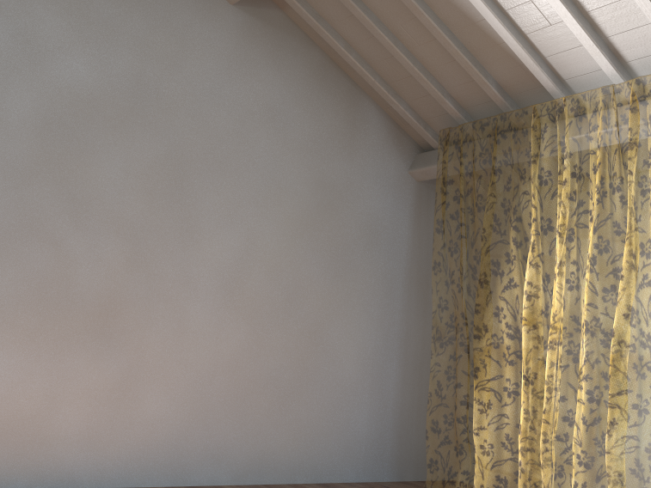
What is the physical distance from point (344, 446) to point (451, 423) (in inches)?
412

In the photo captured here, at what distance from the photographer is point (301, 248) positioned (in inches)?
213

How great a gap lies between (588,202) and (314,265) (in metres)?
9.74

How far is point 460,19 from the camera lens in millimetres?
4671

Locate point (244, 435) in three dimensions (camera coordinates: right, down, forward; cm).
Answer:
(-53, 126, 507)

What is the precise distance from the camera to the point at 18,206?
14.3 ft

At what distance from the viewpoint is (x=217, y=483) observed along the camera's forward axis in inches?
195

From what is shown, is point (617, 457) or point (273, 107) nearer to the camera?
point (273, 107)

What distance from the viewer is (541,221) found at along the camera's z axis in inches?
577

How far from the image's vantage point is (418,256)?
6025mm

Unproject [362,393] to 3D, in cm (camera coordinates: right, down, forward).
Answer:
(27, 110, 563)

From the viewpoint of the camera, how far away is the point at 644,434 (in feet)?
40.0

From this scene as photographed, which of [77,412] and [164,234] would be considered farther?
[164,234]

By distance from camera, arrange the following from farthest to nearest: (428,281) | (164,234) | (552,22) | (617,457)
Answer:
(617,457) → (428,281) → (164,234) → (552,22)

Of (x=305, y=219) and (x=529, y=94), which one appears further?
(x=305, y=219)

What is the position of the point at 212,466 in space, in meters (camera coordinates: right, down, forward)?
(-0.72, 1.43, 4.93)

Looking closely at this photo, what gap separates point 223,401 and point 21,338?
1338mm

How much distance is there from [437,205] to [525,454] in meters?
9.48

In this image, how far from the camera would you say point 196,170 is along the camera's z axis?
4.98 m

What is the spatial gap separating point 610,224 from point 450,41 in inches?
380

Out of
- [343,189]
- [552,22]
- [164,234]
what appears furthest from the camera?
[343,189]

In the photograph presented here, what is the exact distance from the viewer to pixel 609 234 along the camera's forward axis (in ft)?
43.8

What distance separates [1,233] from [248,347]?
1.72 metres
